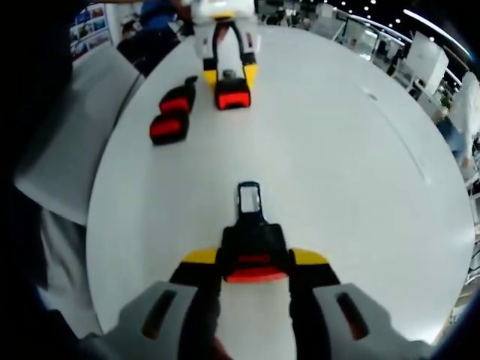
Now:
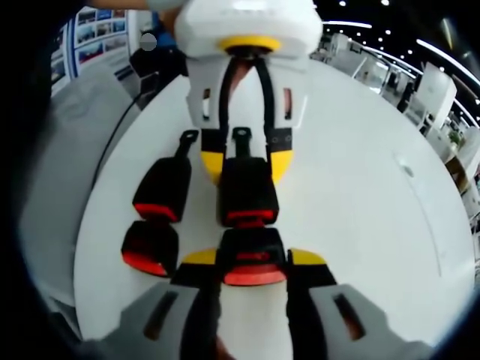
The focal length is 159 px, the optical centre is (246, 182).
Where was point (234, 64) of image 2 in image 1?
[219, 25]
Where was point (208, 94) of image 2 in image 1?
[206, 42]
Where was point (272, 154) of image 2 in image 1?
[245, 67]
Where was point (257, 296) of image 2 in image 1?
[244, 143]
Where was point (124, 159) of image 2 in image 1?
[141, 102]
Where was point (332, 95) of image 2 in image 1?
[305, 51]
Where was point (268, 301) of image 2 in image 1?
[253, 146]
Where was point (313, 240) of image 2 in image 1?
[281, 115]
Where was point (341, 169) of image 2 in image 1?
[303, 86]
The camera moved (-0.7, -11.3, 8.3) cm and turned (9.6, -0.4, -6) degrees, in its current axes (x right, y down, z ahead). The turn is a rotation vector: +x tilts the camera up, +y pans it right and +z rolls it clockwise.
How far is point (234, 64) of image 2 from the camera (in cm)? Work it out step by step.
Match in image 1: (219, 25)
Lens distortion: too large to triangulate
Depth by eye ≈ 10.1 cm
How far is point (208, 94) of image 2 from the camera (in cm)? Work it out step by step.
Match in image 1: (206, 42)
Lens distortion: too large to triangulate
Depth by eye ≈ 11.3 cm
